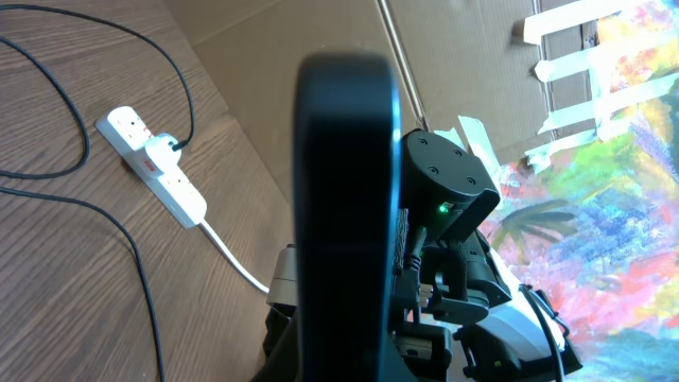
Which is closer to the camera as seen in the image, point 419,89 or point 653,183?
point 419,89

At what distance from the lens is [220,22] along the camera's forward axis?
0.772 metres

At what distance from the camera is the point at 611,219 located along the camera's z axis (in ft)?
3.327

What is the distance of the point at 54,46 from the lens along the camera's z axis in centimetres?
45.3

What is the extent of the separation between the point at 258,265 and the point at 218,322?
0.617 ft

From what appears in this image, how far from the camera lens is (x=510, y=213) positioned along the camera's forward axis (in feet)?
3.350

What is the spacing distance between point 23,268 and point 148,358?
17.3 centimetres

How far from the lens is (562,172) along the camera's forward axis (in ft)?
3.109

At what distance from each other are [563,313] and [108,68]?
1.491 m

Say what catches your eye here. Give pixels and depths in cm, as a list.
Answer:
- socket (183, 195): 55.0 cm

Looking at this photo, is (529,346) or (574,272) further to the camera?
(574,272)

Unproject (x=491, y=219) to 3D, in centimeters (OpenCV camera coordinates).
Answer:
(45.3, 8.3, 103.1)

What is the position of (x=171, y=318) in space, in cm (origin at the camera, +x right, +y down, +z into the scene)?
(-23.6, 17.8, 47.7)

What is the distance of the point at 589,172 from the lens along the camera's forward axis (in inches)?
37.16

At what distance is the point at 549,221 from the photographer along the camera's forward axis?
3.376 feet

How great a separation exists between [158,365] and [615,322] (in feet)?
4.901

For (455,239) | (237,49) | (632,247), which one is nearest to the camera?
(455,239)

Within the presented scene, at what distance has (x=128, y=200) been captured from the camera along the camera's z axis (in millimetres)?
479
